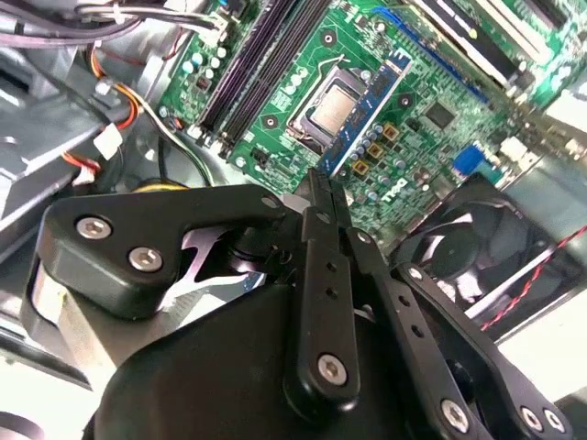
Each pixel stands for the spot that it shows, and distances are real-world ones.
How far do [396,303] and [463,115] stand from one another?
0.239m

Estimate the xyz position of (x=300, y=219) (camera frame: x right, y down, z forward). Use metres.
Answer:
(0.003, 0.001, 0.126)

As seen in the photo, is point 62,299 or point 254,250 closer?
point 62,299

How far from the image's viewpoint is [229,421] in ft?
0.189

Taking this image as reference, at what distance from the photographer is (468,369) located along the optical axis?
0.323ft

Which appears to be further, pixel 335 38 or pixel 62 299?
pixel 335 38

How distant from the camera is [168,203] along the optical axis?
9.5 cm

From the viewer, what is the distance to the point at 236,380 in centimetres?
6.4

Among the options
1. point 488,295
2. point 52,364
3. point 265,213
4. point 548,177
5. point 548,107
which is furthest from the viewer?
point 548,107

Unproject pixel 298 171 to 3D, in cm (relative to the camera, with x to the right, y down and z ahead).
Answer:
(0.5, -3.9, 31.2)

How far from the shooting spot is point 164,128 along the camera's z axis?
0.289 m

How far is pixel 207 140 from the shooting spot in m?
0.293

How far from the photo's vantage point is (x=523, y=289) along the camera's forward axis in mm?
183

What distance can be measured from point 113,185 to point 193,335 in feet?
0.974

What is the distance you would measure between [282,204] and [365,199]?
206mm

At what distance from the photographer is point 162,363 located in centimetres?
6.1

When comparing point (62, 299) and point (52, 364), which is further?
point (52, 364)

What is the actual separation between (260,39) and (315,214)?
7.09 inches

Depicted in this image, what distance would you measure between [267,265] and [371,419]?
0.056 m

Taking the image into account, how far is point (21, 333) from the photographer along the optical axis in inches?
8.01

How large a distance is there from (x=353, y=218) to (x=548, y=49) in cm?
19.1

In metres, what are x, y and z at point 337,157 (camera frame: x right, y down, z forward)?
(0.022, -0.028, 0.173)

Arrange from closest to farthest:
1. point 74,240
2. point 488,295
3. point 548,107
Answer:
point 74,240 → point 488,295 → point 548,107
